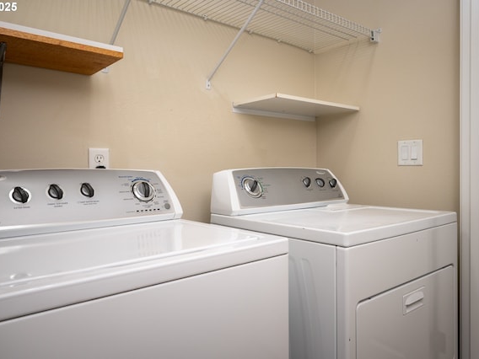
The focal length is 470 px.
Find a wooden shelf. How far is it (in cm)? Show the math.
Pixel: (290, 106)
Endpoints: (233, 104), (357, 109)
Span in the image = sqrt((357 - 233)^2 + (109 - 104)^2) = 124 px
Real span: about 72.5 cm
Depth = focal length * real span / span in the image = 470 * 72.5 / 124 = 274.8 cm
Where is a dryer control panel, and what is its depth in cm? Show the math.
Pixel: (273, 190)
Endpoints: (212, 193), (341, 186)
Span in the image = sqrt((341 - 212)^2 + (193 - 186)^2) = 129 px
Real span: about 63.7 cm
Depth = focal length * real span / span in the image = 470 * 63.7 / 129 = 232.1 cm
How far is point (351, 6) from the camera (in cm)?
291.7
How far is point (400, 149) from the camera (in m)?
2.692
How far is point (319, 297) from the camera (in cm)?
180.4
